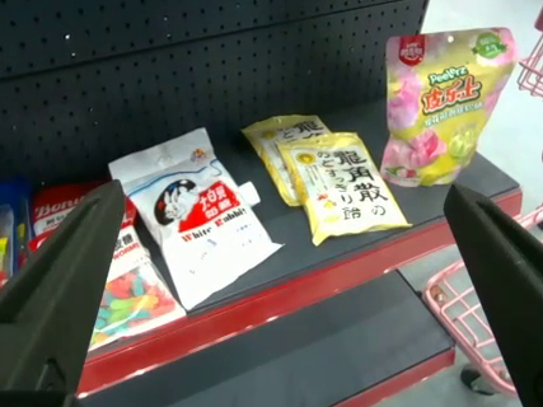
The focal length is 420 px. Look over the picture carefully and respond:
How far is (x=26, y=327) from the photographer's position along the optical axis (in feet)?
0.246

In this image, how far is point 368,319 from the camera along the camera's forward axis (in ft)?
2.835

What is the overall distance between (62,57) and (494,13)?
276.1 cm

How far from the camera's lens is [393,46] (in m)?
0.506

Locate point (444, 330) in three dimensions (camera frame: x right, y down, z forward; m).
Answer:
(0.353, 0.260, 0.856)

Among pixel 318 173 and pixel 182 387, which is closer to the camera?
pixel 318 173

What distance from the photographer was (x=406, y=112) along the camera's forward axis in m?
0.527

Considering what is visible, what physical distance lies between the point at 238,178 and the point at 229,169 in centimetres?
2.4

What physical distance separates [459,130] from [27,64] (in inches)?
21.21

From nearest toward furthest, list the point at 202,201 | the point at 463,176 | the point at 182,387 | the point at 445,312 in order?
the point at 202,201
the point at 463,176
the point at 182,387
the point at 445,312

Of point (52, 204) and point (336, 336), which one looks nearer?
point (52, 204)

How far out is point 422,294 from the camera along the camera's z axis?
2.916ft

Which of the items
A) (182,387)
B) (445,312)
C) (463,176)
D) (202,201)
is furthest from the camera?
(445,312)

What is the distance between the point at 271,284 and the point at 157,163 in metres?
0.212

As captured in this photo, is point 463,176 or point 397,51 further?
point 463,176

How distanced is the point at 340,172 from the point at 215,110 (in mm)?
208

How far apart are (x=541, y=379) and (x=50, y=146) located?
0.584 m

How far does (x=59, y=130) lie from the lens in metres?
0.535

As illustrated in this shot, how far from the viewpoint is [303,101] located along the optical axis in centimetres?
68.6

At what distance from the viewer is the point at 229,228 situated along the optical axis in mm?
486

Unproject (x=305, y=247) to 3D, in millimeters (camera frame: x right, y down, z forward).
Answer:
(41, 54, 506)

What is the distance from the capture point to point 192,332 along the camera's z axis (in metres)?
0.444

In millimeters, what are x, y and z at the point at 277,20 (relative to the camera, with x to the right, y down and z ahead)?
(8, -251, 581)
